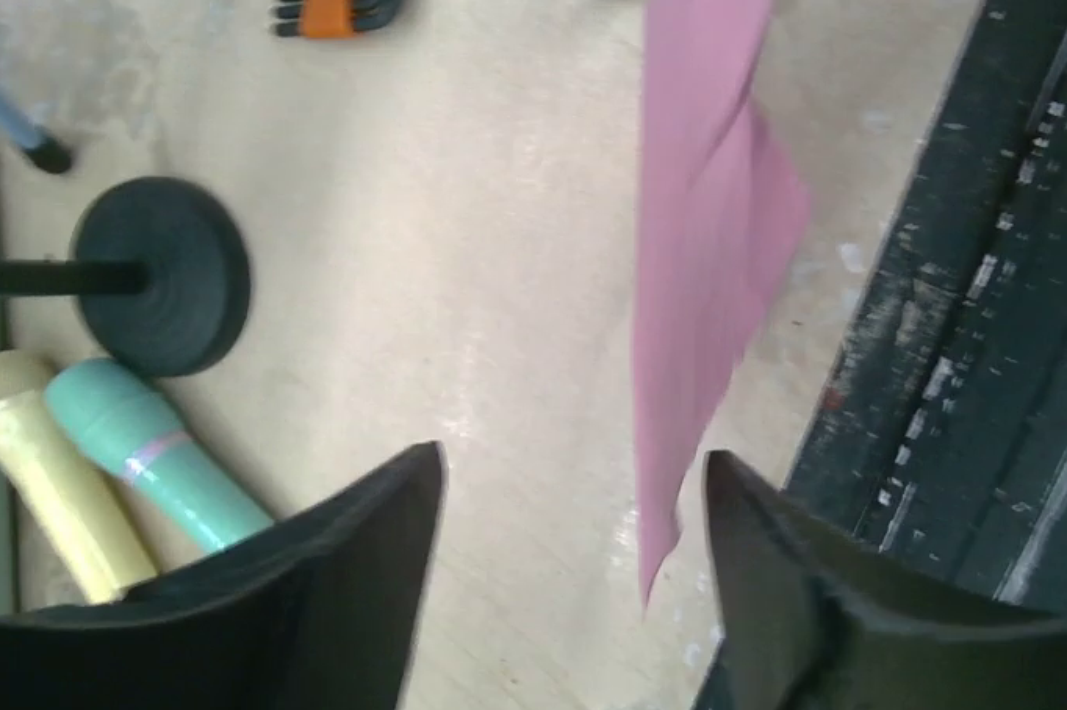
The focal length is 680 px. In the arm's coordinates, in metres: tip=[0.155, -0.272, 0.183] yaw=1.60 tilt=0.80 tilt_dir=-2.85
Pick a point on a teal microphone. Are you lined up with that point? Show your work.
Teal microphone: at (116, 418)
Going straight down, the gripper lands at: (686, 375)
Offset right in the image ~ -0.292 m
Offset up in the image ~ -0.028 m
Image right, in the arm's axes = (cos(yaw), sin(yaw)) = (cos(1.60), sin(1.60)) = (-0.029, 1.000)
Image up, in the arm's axes = (-sin(yaw), cos(yaw)) = (-1.000, -0.029)
Move = offset right * image right + offset up * image up = -0.292 * (-0.029, 1.000) + (-0.028) * (-1.000, -0.029) = (0.036, -0.291) m
Goal = tip + move = (0.155, -0.272) + (0.036, -0.291) = (0.191, -0.563) m
Length of the move = sqrt(0.036**2 + (-0.291)**2) = 0.293 m
Lined up (within 0.02 m)? 0.293 >= 0.02, so no
